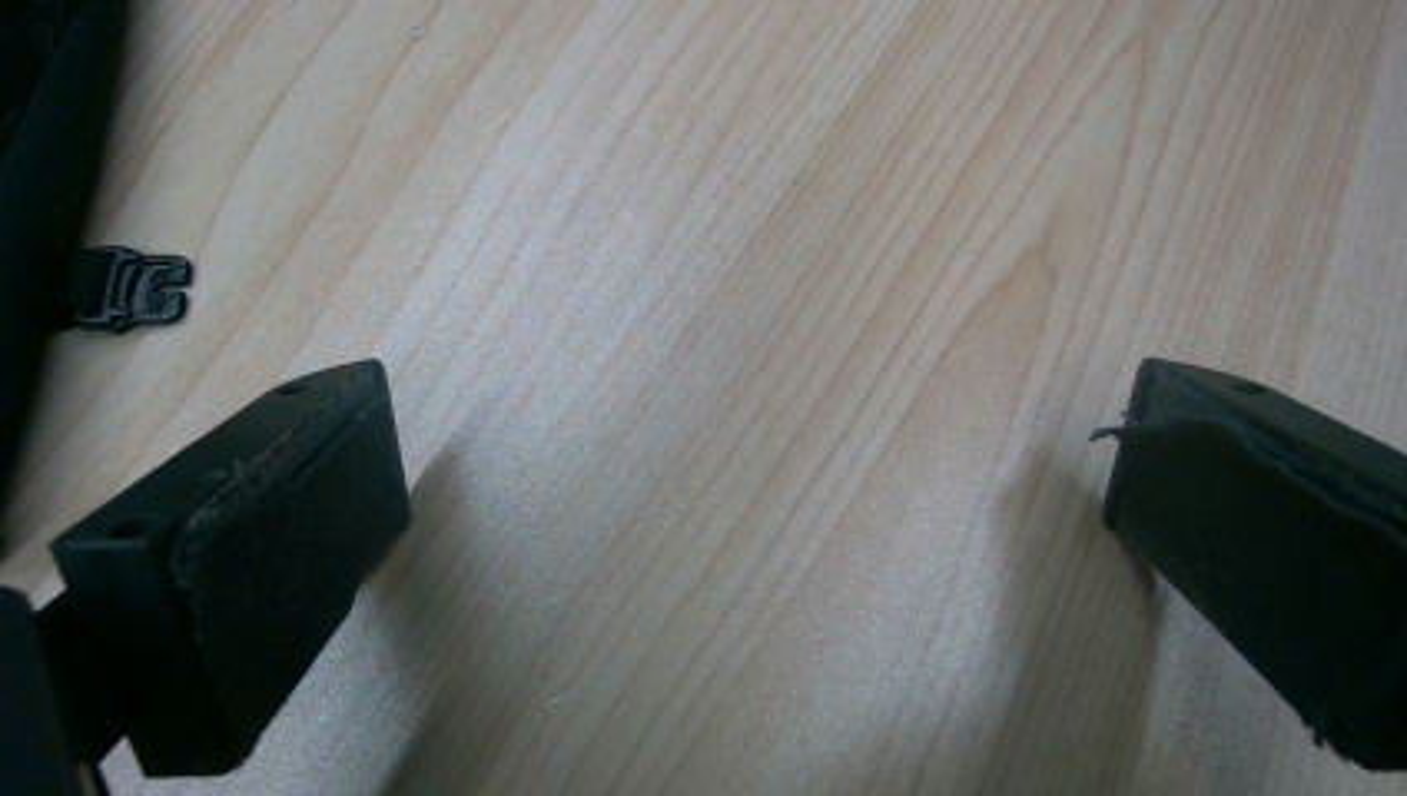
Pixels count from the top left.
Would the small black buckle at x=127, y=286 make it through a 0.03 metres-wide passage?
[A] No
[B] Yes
B
